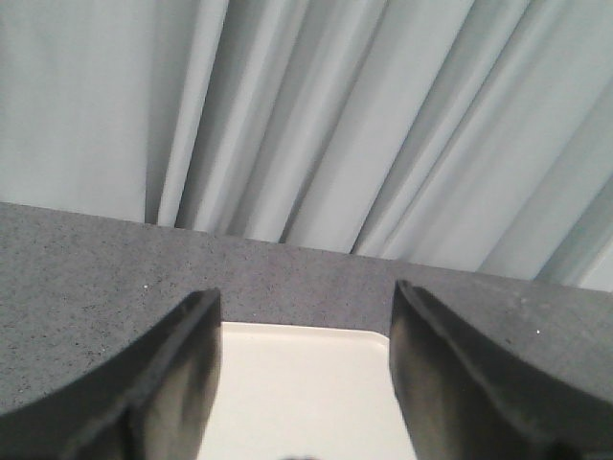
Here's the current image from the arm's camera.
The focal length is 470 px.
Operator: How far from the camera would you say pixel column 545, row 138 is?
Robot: 0.823m
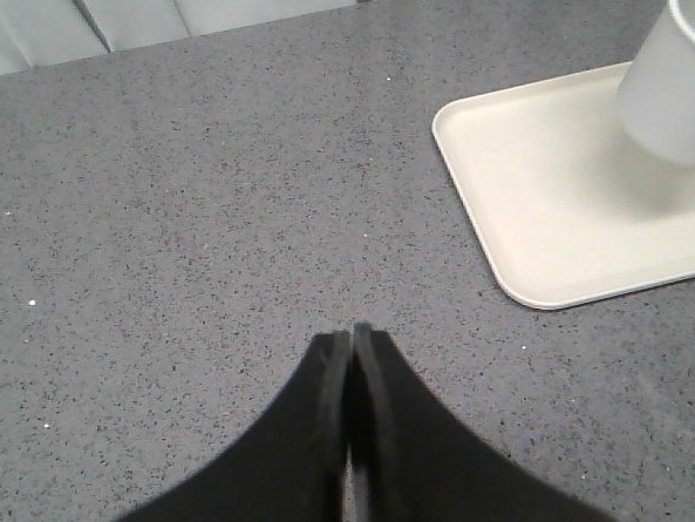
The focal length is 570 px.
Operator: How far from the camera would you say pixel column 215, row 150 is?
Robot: 0.529m
